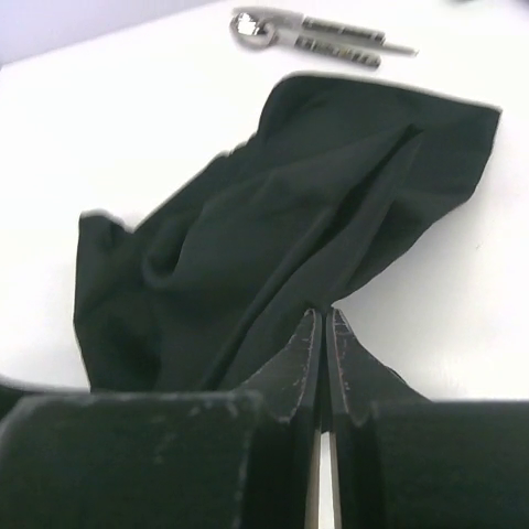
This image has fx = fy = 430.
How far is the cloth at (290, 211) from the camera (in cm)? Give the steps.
Real size ≈ 47.9 cm
Edge pixels: (81, 353), (454, 101)
Apparent size = √((454 − 81)² + (353 − 101)²) = 450 px
Distance = focal length × real size ÷ apparent size = 430 × 47.9 ÷ 450 = 45.8 cm
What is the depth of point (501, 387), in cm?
36.6
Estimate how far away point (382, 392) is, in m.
0.079
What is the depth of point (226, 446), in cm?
3.2
